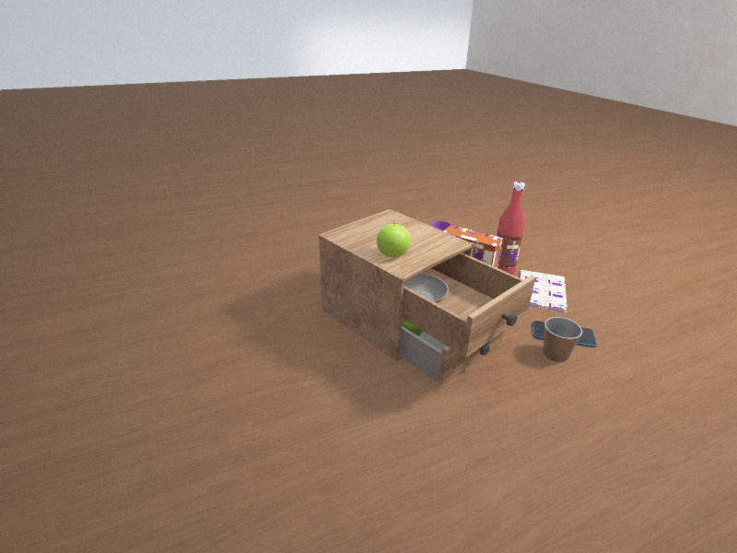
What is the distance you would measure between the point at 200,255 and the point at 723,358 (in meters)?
1.53

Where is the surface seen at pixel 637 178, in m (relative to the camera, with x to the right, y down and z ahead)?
(1.357, -0.496, 2.347)

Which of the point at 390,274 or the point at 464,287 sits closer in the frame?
the point at 390,274

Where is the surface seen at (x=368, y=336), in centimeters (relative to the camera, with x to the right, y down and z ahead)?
(0.1, 15.3, 118.0)

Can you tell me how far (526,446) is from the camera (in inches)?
36.13

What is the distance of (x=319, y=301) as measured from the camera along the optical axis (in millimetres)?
1342

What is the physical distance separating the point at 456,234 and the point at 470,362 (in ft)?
1.14

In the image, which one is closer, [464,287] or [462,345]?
[462,345]

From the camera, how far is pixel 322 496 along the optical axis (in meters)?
0.82

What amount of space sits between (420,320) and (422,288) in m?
0.16

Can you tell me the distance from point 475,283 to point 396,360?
0.28 meters

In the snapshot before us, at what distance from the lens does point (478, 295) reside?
116.1cm

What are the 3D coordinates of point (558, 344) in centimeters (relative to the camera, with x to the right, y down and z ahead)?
(45.1, 16.0, 110.1)

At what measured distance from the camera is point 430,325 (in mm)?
1010

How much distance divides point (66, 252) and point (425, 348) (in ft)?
4.21

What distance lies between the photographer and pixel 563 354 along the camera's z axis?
1.12 m

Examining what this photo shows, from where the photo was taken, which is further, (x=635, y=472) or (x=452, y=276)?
(x=452, y=276)

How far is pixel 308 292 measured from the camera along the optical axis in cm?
138.2

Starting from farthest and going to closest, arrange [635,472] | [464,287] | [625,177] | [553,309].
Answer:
1. [625,177]
2. [553,309]
3. [464,287]
4. [635,472]

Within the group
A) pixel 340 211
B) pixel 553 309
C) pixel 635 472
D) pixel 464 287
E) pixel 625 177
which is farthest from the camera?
pixel 625 177

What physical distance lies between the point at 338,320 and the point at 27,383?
728mm

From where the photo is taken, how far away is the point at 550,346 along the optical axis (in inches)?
44.11

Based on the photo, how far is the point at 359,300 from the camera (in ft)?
3.79
